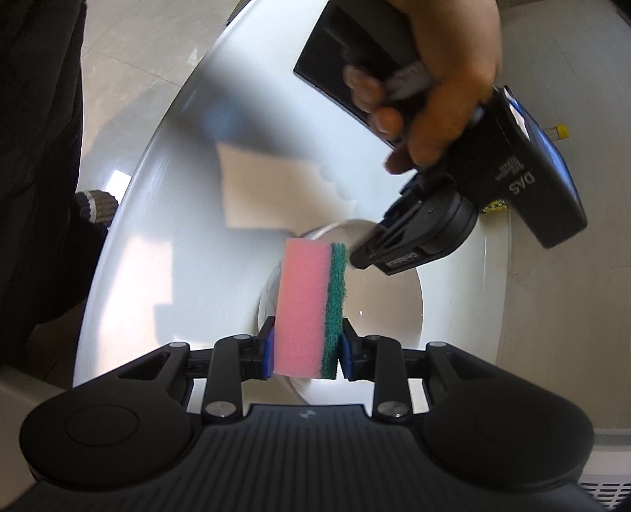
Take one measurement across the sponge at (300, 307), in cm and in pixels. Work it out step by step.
True size ~ 2.8 cm
Endpoints: (277, 305), (341, 312)
Apparent size = sqrt((341 - 277)**2 + (312 - 305)**2) = 64 px
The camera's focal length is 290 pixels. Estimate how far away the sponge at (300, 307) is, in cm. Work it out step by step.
Distance = focal length * true size / apparent size = 290 * 2.8 / 64 = 12.7 cm
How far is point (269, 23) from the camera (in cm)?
27.5
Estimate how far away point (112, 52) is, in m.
0.777
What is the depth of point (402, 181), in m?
0.377
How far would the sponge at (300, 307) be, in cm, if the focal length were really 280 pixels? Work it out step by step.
Distance = focal length * true size / apparent size = 280 * 2.8 / 64 = 12.2 cm
